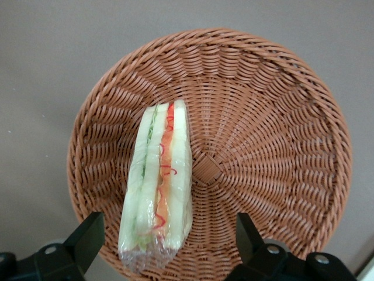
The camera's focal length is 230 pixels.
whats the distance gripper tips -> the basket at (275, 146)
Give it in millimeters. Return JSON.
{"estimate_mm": 161}
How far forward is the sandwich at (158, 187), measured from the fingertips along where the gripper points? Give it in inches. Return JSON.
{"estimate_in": 0.9}
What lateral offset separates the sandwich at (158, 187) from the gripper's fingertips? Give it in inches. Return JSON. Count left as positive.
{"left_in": 0.5}
